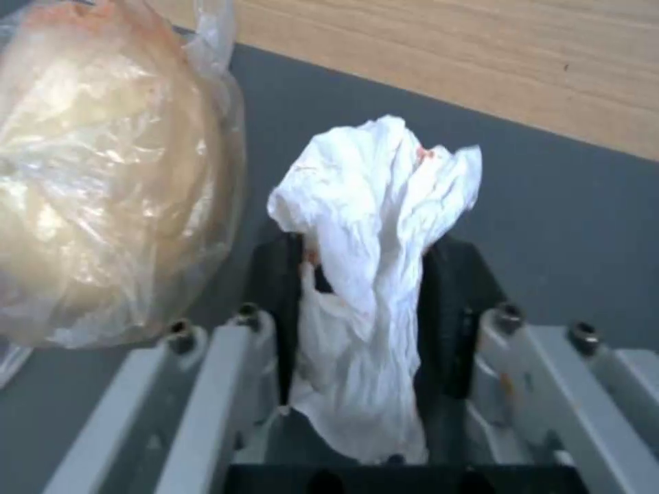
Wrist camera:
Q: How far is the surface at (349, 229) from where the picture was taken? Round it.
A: Around 10 cm.
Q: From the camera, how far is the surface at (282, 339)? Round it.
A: 9 cm.
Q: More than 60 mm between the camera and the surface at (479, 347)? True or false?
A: true
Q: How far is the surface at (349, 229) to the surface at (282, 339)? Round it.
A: Roughly 3 cm.
